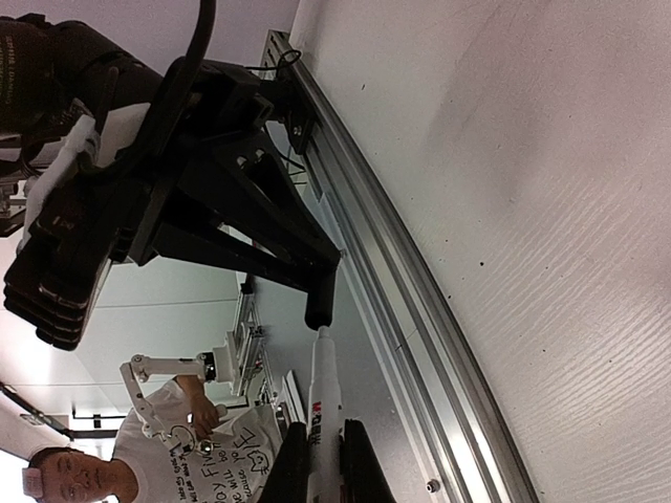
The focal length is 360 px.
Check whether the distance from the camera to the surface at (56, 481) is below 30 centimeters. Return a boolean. False
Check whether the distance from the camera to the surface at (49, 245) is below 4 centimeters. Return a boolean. False
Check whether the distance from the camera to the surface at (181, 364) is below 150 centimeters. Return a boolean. True
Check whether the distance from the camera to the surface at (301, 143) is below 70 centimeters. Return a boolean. True
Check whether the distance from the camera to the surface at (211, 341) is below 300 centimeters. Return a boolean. True
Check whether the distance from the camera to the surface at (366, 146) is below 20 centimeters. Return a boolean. False
